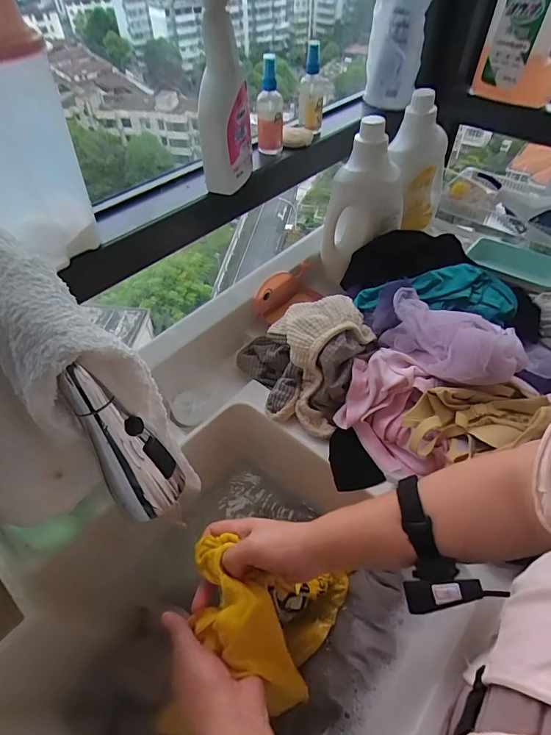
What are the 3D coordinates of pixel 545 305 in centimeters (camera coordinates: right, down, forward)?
(47.8, -11.0, 72.3)

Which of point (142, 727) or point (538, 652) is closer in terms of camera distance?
point (538, 652)

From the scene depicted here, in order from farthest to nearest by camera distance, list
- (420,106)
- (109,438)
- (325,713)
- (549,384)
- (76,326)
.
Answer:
(420,106) > (549,384) > (325,713) > (109,438) > (76,326)

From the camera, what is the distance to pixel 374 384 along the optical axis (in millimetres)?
574

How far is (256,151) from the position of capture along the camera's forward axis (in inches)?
27.44

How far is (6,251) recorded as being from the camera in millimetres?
240

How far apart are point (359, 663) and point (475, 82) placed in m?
1.08

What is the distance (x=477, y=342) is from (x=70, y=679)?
2.163 feet

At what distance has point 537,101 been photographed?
2.642 ft

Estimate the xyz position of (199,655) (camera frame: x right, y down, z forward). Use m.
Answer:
(-0.078, 0.295, 0.418)

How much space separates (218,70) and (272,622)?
657 mm

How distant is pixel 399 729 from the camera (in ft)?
1.60

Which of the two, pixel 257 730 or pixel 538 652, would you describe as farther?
pixel 257 730

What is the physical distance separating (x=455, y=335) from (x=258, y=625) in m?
0.42

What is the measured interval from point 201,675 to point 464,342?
483 millimetres

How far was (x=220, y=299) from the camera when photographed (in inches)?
29.42

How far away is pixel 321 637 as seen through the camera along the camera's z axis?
1.830 feet

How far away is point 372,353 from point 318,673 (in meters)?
0.43

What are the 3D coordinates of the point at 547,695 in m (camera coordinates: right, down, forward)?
(0.140, 0.169, 0.210)

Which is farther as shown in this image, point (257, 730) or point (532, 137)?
point (532, 137)

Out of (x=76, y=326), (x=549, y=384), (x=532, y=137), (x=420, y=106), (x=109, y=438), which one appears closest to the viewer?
(x=76, y=326)

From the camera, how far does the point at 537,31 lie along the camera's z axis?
2.454ft

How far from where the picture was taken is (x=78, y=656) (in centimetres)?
50.8
